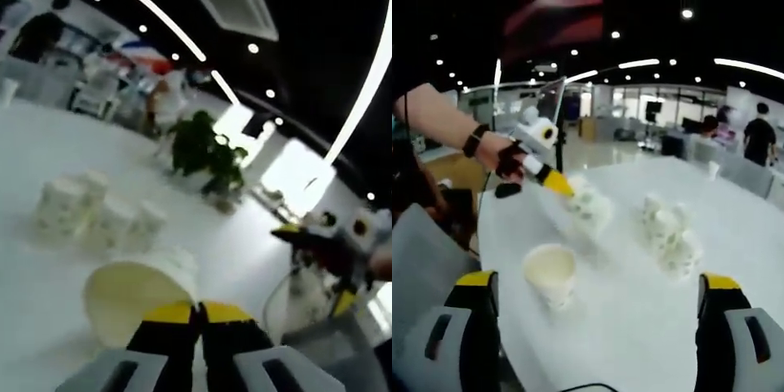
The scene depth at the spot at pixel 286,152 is 5.0 m.
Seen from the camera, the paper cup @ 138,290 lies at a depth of 0.1 m.
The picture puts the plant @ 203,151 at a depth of 0.8 m.
